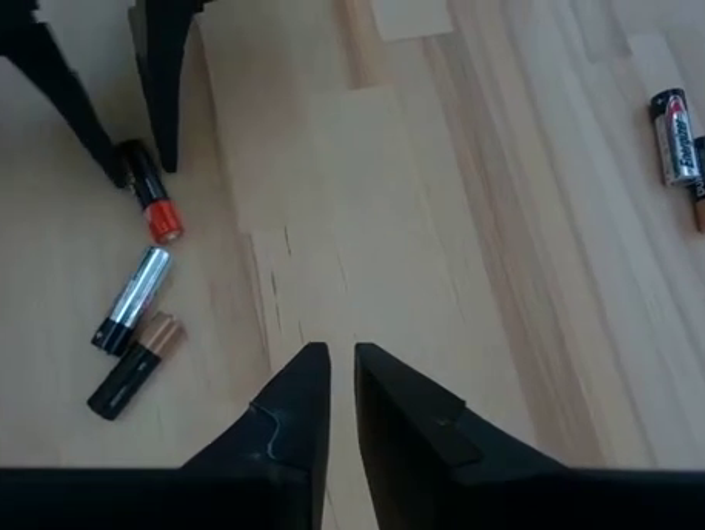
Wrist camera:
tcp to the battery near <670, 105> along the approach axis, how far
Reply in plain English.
The approach depth from the fingertips to the battery near <670, 105> is about 173mm.
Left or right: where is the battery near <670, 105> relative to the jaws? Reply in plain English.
Measured against the claw, the battery near <670, 105> lies right.
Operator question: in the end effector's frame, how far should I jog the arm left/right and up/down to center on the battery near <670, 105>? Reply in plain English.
In gripper coordinates, pointing the fingers straight at the battery near <670, 105> calls for a shift of 184mm to the right and 50mm up.
